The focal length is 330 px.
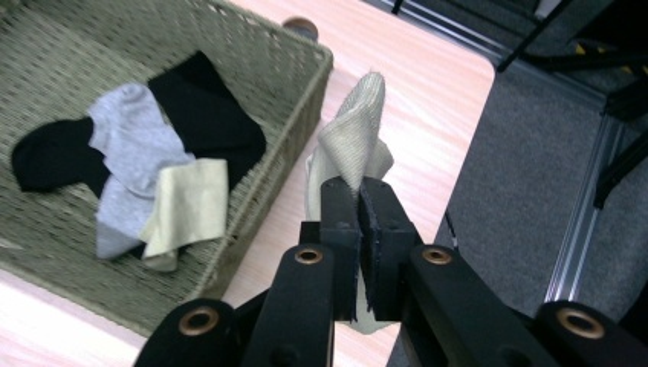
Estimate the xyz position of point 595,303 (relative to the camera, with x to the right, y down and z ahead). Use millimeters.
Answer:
(833, 369, 1010)

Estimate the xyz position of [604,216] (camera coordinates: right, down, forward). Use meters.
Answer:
(0.915, 0.108, 1.074)

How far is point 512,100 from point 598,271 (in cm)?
60.9

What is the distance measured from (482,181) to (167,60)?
0.978 metres

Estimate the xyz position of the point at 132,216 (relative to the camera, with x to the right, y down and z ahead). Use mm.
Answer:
(-189, 33, 328)

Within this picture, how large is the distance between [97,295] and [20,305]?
6.34 inches

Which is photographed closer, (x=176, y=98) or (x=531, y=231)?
(x=176, y=98)

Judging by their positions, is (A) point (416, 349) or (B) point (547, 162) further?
(B) point (547, 162)

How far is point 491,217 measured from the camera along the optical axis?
3.420ft

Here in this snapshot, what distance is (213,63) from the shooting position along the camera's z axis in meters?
0.390

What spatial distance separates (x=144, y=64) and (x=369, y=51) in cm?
27.2

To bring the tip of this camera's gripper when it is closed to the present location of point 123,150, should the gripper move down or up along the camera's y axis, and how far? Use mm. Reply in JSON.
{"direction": "up", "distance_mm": 40}

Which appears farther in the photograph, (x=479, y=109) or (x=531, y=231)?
(x=531, y=231)

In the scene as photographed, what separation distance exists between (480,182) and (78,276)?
1.065 meters

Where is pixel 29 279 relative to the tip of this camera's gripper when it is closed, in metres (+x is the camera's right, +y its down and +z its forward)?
(-0.208, 0.059, 0.112)

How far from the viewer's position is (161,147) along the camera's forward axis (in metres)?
0.352

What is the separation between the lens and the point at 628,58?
3.365ft

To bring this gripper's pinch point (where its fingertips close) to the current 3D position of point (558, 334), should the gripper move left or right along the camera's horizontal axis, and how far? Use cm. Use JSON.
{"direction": "right", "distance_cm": 3.0}

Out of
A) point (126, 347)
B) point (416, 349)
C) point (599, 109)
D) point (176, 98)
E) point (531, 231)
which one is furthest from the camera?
point (599, 109)

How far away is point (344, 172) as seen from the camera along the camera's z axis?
119 mm

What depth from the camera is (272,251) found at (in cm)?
35.6

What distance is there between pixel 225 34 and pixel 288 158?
0.452 feet

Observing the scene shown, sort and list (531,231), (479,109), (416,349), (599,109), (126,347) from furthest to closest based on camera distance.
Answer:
(599,109)
(531,231)
(479,109)
(126,347)
(416,349)

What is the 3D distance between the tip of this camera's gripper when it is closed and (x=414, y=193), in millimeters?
288

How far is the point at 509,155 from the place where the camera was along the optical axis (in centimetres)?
109.3

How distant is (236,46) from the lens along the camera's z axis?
0.336 metres

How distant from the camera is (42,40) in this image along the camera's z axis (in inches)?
15.18
